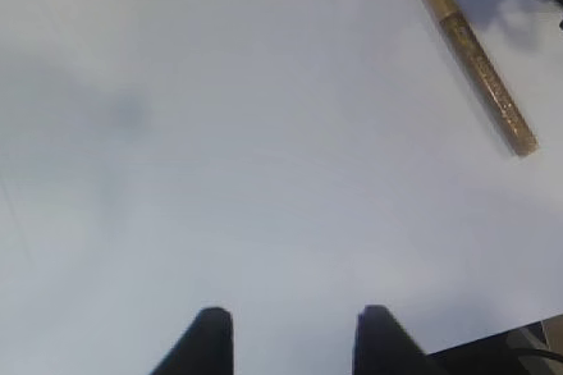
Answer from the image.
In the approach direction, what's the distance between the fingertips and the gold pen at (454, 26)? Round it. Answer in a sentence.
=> In the pointing direction, the distance still to close between the jaws and the gold pen at (454, 26) is 28 centimeters.
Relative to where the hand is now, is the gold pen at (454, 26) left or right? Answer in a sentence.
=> To center on the gold pen at (454, 26), the arm must translate right.
